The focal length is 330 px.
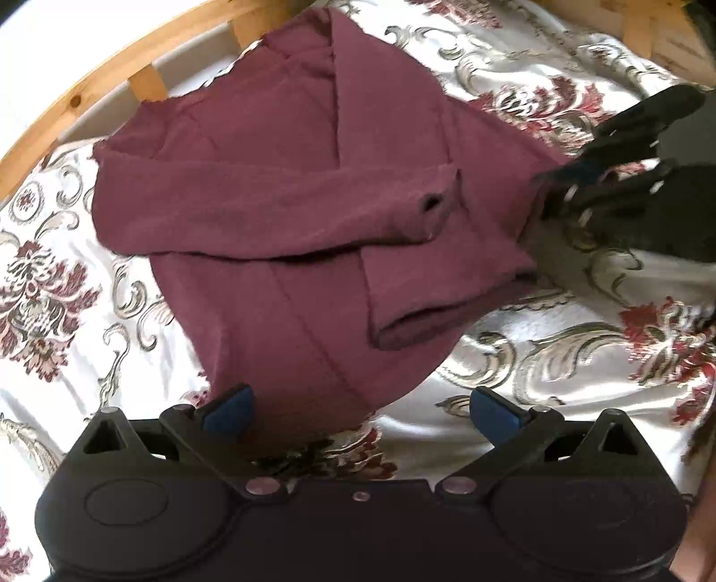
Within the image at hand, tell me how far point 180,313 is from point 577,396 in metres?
0.27

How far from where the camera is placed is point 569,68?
274mm

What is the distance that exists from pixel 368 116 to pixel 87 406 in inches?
14.81

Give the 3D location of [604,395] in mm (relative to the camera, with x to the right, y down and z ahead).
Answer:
(134, 49, 144)

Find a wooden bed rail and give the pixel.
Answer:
(112, 58)

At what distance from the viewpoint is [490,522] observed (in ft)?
0.15

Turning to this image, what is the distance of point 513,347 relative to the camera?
0.584 ft

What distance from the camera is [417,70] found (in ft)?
1.01

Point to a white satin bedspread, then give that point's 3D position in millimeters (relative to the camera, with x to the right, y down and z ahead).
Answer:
[560, 358], at (115, 30, 169)

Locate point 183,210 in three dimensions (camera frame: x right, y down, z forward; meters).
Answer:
(-0.171, -0.093, 0.278)

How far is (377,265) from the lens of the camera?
0.673ft

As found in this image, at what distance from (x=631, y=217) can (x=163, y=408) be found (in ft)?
0.99

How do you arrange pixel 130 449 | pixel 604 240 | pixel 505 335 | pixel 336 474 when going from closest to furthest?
pixel 130 449, pixel 604 240, pixel 336 474, pixel 505 335

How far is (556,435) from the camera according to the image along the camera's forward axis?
0.248 feet

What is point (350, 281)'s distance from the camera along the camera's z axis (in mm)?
212

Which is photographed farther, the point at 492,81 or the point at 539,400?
the point at 492,81

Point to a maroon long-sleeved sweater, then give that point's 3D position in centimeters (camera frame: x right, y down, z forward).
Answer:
(278, 202), at (-7.0, -8.7, 26.0)

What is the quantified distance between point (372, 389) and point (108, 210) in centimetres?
35.0

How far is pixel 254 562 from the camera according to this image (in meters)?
0.04

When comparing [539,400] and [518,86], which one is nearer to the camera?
[539,400]
